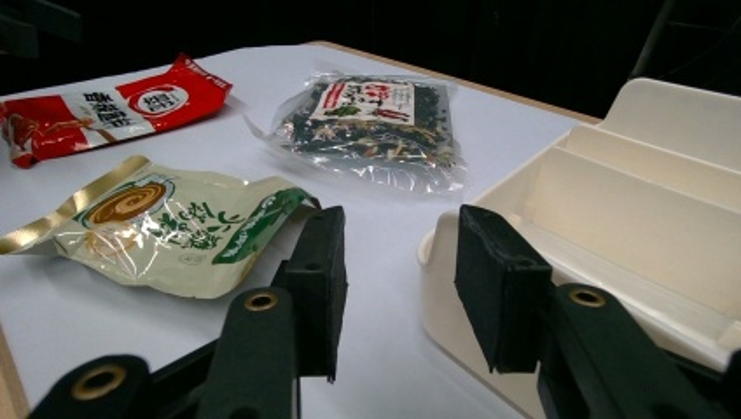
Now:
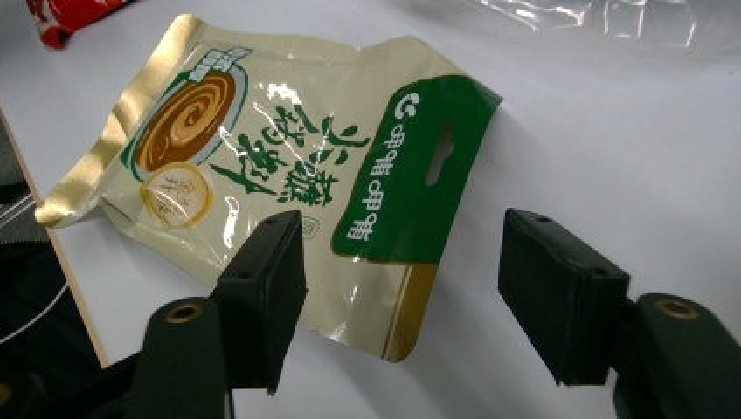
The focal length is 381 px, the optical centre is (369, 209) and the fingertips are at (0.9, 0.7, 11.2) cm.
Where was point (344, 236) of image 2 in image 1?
[221, 257]
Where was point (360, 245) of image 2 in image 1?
[230, 258]
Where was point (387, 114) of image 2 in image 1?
[257, 207]
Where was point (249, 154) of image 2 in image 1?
[167, 223]
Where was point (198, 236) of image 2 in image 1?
[119, 261]
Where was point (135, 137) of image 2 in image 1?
[88, 208]
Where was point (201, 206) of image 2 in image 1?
[127, 245]
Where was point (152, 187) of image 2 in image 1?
[95, 232]
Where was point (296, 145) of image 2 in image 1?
[199, 222]
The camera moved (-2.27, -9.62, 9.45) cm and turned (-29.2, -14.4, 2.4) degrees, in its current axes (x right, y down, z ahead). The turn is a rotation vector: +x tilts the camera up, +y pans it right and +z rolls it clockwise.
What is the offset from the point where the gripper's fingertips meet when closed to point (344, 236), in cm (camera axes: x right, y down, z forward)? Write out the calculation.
Match in image 1: (221, 257)
Lens distortion: small
With the camera's turn undone = (221, 257) rotated by (29.2, 14.4, -2.4) degrees = (317, 62)
Parallax in y = 62 − 236 = -174 px
Pixels from centre = 62 − 209 = -147 px
Depth = (focal length × move down − pixels from centre × move ahead) / parallax = (381 × (-9.62) − (-147) × 9.45) / (-174) = (-3665.22 − (-1389.15)) / (-174) = -2276.07 / (-174) = 13.1 cm
Right of the camera = (x − centre x) × depth / focal length = (344 − 369) × 13.1 / 381 = -0.9 cm
Down from the camera = (y − centre y) × depth / focal length = (236 − 209) × 13.1 / 381 = 0.9 cm
From the fingertips = (right, down, depth) − fingertips = (-0.9, 0.9, 13.1) − (0.9, 0.7, 11.2) = (-1.8, 0.2, 1.9) cm
Between the fingers? no
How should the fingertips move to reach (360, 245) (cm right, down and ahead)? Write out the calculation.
Match in image 1: (230, 258)
Lens distortion: small
With the camera's turn undone = (230, 258) rotated by (29.2, 14.4, -2.4) degrees = (326, 62)
Parallax in y = 62 − 245 = -183 px
Pixels from centre = 62 − 209 = -147 px
Depth = (focal length × move down − pixels from centre × move ahead) / parallax = (381 × (-9.62) − (-147) × 9.45) / (-183) = (-3665.22 − (-1389.15)) / (-183) = -2276.07 / (-183) = 12.4 cm
Right of the camera = (x − centre x) × depth / focal length = (360 − 369) × 12.4 / 381 = -0.3 cm
Down from the camera = (y − centre y) × depth / focal length = (245 − 209) × 12.4 / 381 = 1.2 cm
From the fingertips = (right, down, depth) − fingertips = (-0.3, 1.2, 12.4) − (0.9, 0.7, 11.2) = (-1.2, 0.5, 1.2) cm
Between the fingers? maybe
